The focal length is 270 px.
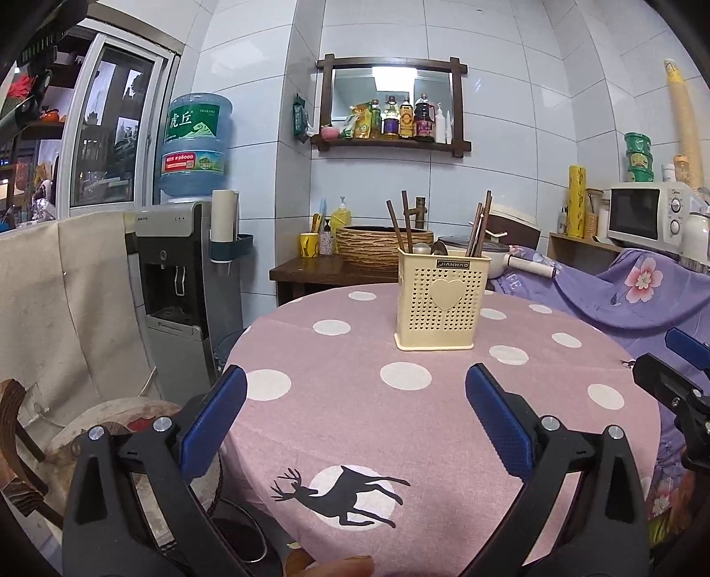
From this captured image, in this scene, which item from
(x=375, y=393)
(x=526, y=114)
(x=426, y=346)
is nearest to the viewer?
(x=375, y=393)

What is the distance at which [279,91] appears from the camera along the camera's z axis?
824mm

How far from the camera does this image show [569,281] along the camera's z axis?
73.1 cm

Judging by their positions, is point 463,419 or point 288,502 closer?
point 288,502

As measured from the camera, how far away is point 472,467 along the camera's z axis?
0.638ft

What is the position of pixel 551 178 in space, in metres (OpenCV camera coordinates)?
(1.045, -0.577, 1.093)

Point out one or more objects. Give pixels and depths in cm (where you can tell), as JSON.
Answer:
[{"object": "woven basin", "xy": [381, 244], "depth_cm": 89.8}, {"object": "cream perforated utensil holder", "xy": [436, 300], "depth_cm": 39.8}, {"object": "pink polka-dot cloth", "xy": [337, 400], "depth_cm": 30.2}, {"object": "water dispenser", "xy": [177, 284]}]

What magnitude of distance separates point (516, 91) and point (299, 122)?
45.54 inches

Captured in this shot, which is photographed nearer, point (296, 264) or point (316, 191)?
point (296, 264)

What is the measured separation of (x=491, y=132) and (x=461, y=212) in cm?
46.8

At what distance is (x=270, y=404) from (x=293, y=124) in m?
1.069

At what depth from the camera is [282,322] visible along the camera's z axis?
0.511m

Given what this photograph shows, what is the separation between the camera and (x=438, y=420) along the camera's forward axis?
10.42 inches

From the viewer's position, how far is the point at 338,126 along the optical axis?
1217 mm

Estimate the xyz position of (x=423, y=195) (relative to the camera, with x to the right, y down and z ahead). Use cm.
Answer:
(32.8, -43.8, 123.8)

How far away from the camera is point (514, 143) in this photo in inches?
42.68

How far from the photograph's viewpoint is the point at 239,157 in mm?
914

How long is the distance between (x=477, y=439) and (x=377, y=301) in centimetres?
45.0
